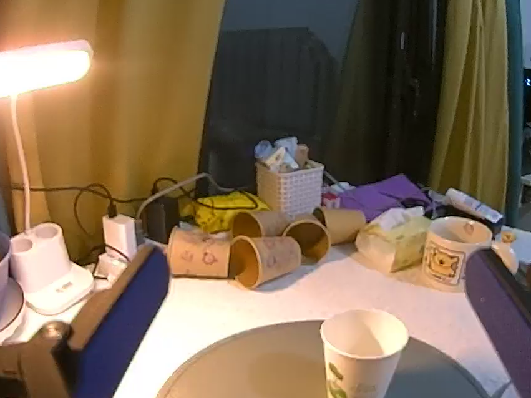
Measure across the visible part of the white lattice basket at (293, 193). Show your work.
Physical size ≈ 11.8 cm
Edges: (257, 189), (321, 186)
Size in pixels = √((321 − 257)² + (189 − 186)²) = 64 px
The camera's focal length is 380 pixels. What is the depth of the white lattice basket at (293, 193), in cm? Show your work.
Distance = focal length × physical size ÷ size in pixels = 380 × 11.8 ÷ 64 = 70.1 cm
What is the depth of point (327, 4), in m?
1.149
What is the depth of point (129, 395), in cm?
26.9
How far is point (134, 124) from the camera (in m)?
0.502
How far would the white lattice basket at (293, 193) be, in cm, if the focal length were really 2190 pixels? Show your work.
Distance = focal length × physical size ÷ size in pixels = 2190 × 11.8 ÷ 64 = 403.8 cm
